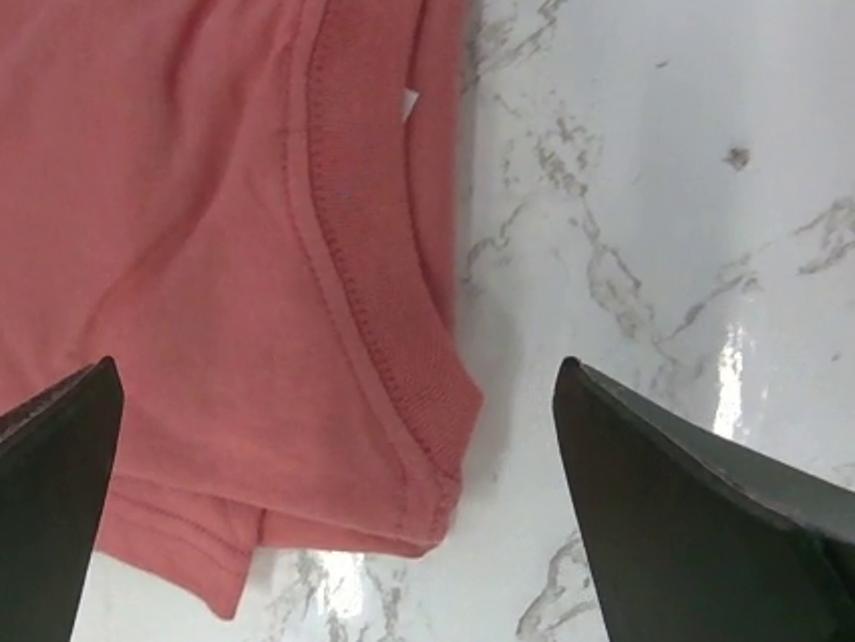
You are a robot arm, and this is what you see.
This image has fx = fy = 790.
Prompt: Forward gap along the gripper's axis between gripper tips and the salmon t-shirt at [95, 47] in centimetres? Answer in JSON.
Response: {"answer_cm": 10.2}

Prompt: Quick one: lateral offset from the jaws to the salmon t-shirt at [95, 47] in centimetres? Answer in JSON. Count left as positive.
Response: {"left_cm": 6.4}

